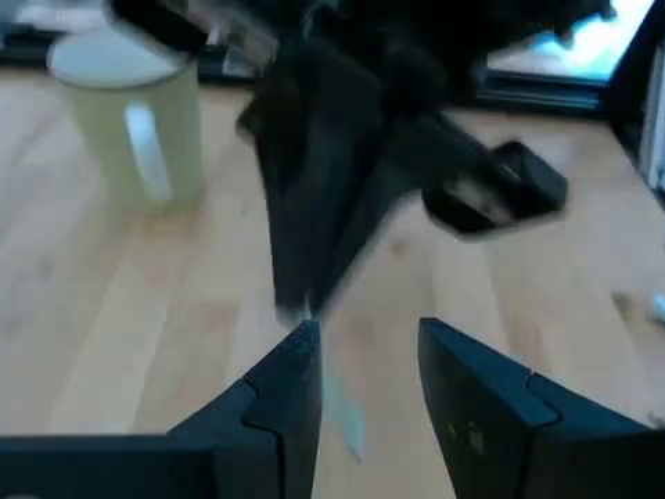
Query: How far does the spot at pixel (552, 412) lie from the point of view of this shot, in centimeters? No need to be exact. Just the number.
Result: 6
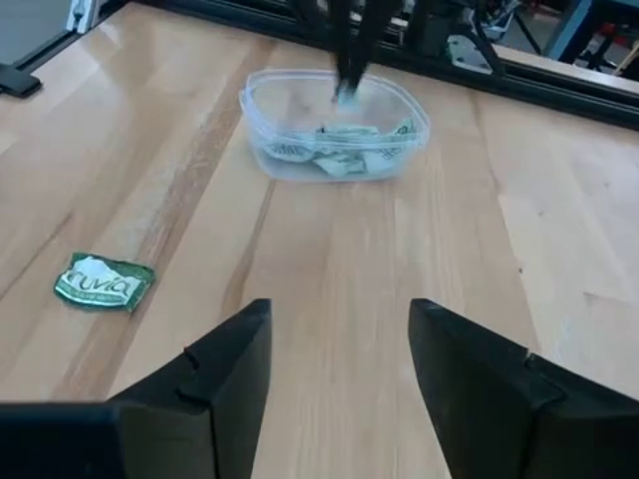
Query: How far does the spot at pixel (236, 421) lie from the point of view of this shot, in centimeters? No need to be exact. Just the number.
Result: 7
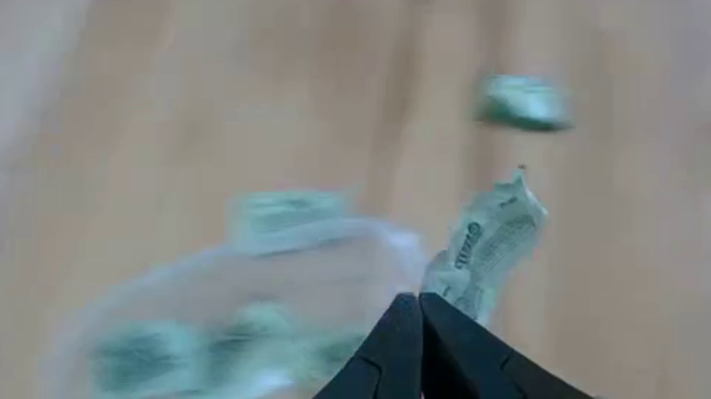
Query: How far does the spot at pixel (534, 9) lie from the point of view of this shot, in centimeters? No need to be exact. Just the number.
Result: 30
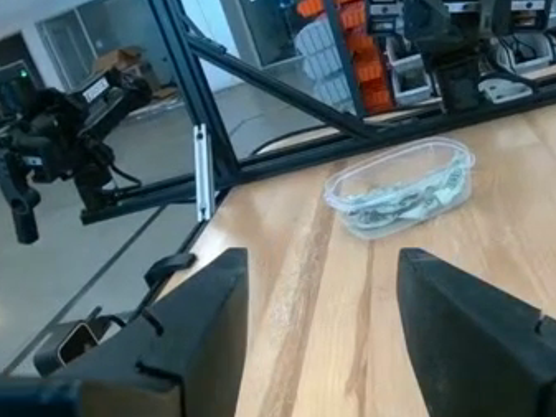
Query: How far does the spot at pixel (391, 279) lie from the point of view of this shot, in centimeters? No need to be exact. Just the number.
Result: 45
